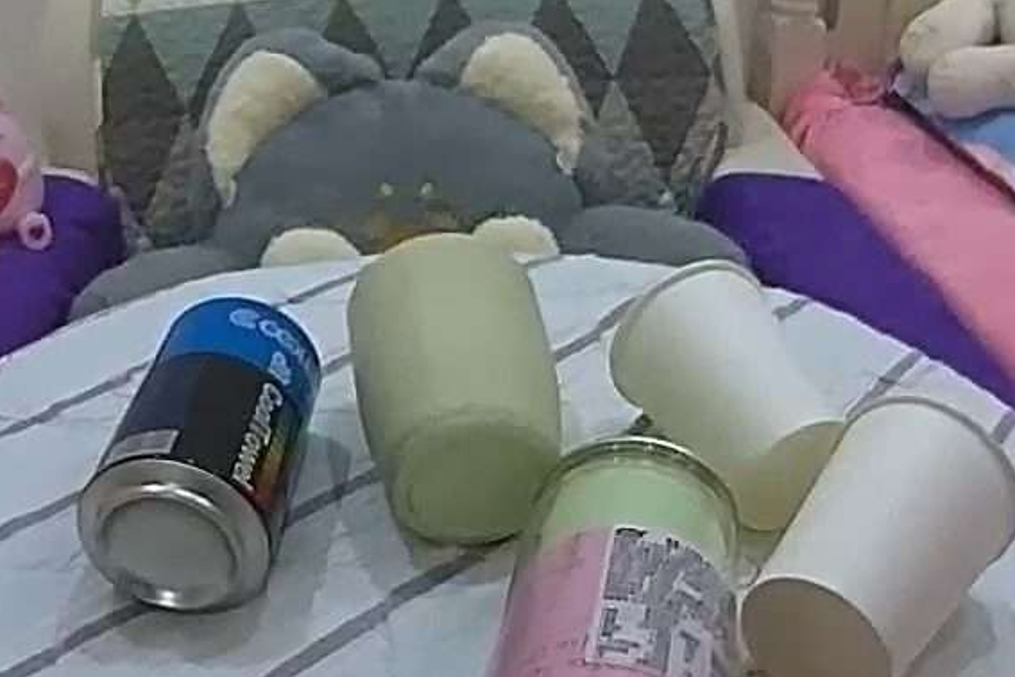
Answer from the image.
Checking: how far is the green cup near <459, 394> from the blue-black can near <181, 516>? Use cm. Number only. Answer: 10.0
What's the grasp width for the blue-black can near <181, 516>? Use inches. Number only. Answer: 2.3
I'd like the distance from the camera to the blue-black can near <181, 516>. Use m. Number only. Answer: 0.337
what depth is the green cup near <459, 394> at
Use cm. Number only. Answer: 36.6
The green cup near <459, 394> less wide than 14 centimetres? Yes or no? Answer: yes
